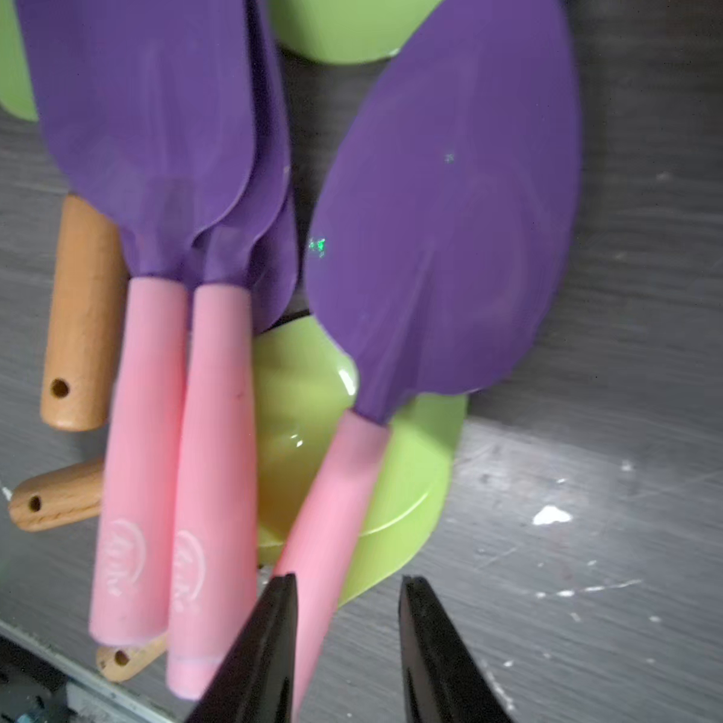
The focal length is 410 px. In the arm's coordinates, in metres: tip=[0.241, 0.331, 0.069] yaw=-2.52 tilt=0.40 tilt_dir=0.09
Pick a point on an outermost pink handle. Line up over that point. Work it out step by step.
Outermost pink handle: pixel (133, 543)
Spot straight below the gripper: (403, 497)
Gap right in the image ≈ -0.068 m
Gap up in the image ≈ -0.004 m
Image right, in the arm's axes = (cos(yaw), sin(yaw)) = (cos(-2.52), sin(-2.52)) = (-0.813, -0.582)
Image up, in the arm's axes = (-sin(yaw), cos(yaw)) = (0.582, -0.813)
Move = gap right × image right + gap up × image up = -0.068 × (-0.813, -0.582) + (-0.004) × (0.582, -0.813) = (0.053, 0.043) m
Goal = tip + move = (0.241, 0.331) + (0.053, 0.043) = (0.294, 0.374) m
Distance to move = √(0.053² + 0.043²) = 0.068 m
Already lined up (within 0.02 m)? 0.068 ≥ 0.02, so no
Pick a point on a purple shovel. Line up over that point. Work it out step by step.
Purple shovel: pixel (443, 219)
Spot straight below the gripper: (403, 497)
Gap right in the image ≈ 0.009 m
Gap up in the image ≈ 0.081 m
Image right, in the arm's axes = (cos(yaw), sin(yaw)) = (cos(-2.52), sin(-2.52)) = (-0.813, -0.582)
Image up, in the arm's axes = (-sin(yaw), cos(yaw)) = (0.582, -0.813)
Move = gap right × image right + gap up × image up = 0.009 × (-0.813, -0.582) + 0.081 × (0.582, -0.813) = (0.040, -0.071) m
Goal = tip + move = (0.241, 0.331) + (0.040, -0.071) = (0.281, 0.260) m
Distance to move = √(0.040² + (-0.071)²) = 0.081 m
Already lined up (within 0.02 m)? 0.081 ≥ 0.02, so no
